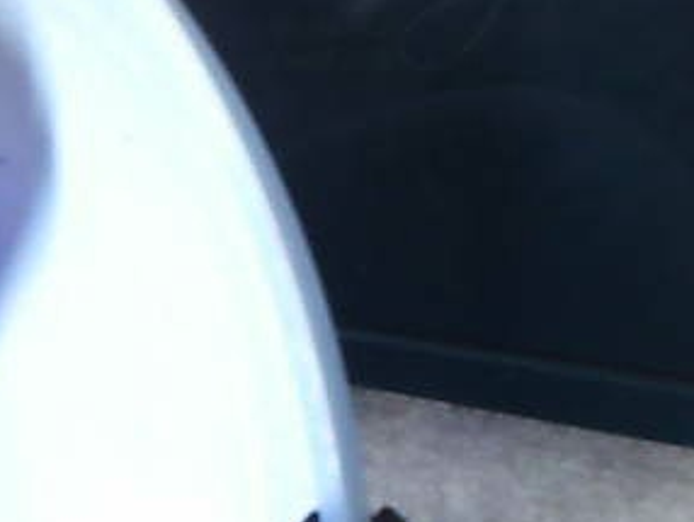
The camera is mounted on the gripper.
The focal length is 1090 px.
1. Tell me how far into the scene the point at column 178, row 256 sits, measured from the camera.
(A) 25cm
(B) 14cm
B
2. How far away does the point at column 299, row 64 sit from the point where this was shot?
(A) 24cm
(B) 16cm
A
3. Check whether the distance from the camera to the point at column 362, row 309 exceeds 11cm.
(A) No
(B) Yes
B
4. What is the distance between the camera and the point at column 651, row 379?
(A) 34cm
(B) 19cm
B
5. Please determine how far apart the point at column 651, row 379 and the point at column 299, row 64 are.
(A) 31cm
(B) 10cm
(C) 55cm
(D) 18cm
B
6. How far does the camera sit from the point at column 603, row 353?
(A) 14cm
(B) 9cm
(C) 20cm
C
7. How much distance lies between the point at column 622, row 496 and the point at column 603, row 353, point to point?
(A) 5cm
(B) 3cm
B
